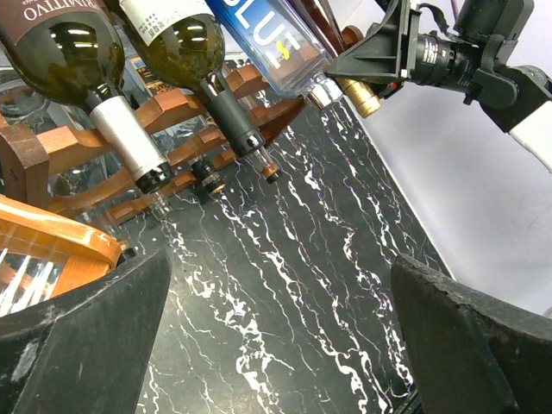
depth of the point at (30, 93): 0.459 m
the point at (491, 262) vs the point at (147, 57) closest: the point at (147, 57)
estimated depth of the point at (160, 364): 0.456 m
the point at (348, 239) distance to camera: 0.704 m
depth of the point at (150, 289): 0.128 m
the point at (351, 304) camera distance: 0.643 m
